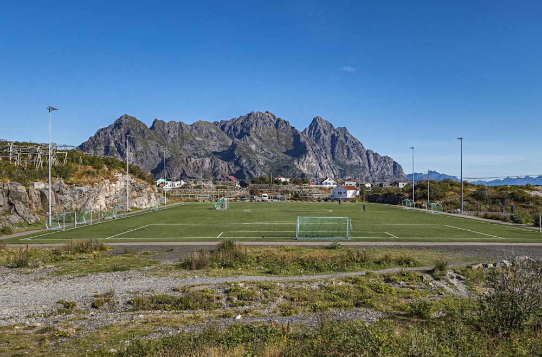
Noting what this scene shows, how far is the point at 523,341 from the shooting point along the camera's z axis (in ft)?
21.1

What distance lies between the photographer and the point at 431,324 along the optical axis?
8078mm

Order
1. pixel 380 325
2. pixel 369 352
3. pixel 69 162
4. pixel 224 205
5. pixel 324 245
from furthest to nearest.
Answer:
pixel 224 205 > pixel 69 162 > pixel 324 245 > pixel 380 325 > pixel 369 352

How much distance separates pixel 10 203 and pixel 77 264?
62.4ft

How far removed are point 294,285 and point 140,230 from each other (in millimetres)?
19242

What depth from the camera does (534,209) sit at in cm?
4203

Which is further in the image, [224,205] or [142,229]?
[224,205]

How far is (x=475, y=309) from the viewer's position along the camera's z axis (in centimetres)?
788

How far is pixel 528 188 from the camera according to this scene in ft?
181

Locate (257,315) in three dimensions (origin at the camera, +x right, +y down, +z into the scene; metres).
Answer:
(-0.40, 4.00, 8.82)

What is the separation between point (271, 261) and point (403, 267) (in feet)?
20.4

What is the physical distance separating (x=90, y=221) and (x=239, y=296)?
28.3 meters

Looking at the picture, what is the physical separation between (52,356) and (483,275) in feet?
47.3

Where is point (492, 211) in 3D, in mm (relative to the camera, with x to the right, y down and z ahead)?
(33517, 4993, 45469)

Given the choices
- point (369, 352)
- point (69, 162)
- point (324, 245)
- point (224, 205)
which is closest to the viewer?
point (369, 352)

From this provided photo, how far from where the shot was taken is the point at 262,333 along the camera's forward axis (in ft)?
23.8

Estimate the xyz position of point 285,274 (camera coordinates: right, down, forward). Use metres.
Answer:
(0.62, 4.16, 12.98)

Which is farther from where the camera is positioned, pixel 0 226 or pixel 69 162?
pixel 69 162

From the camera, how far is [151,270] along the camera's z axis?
43.8 feet

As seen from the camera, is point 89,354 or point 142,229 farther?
point 142,229

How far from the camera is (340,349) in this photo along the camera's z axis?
6.04 metres

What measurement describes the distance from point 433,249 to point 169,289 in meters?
15.5

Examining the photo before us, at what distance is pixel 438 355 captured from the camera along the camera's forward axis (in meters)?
5.10
